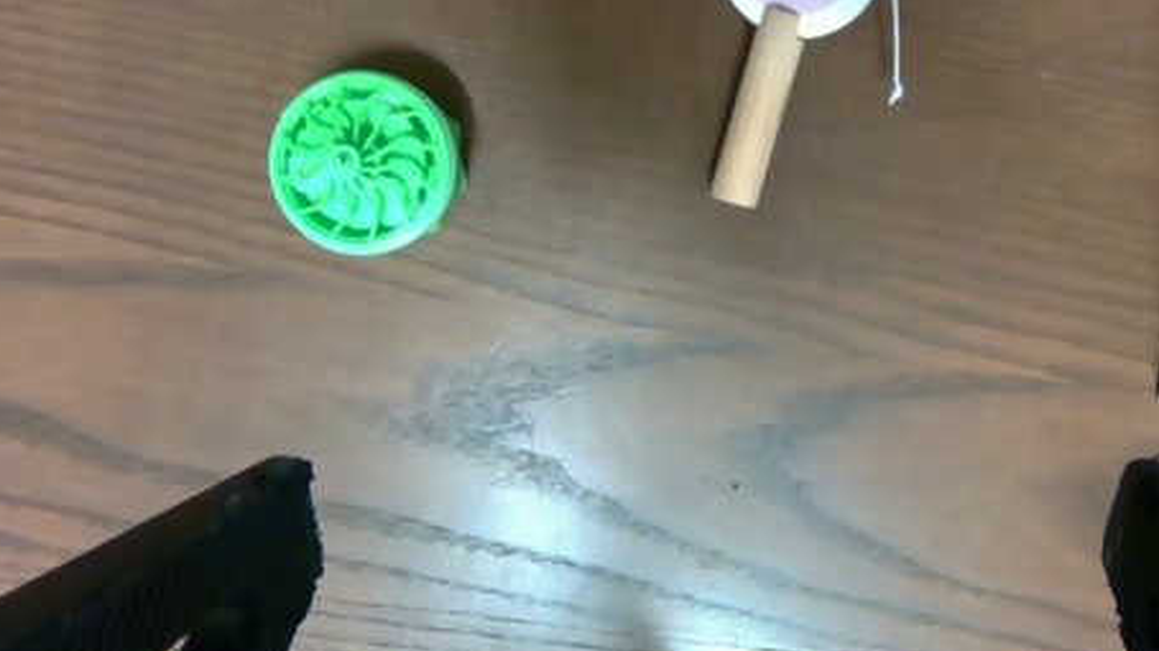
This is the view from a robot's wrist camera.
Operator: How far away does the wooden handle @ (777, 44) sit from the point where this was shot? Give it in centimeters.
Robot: approx. 24.2cm
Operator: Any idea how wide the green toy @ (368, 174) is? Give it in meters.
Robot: approx. 0.053m
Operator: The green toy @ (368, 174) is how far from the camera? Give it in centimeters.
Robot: approx. 23.1cm
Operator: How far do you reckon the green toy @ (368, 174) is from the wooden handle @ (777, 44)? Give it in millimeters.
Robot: approx. 122mm
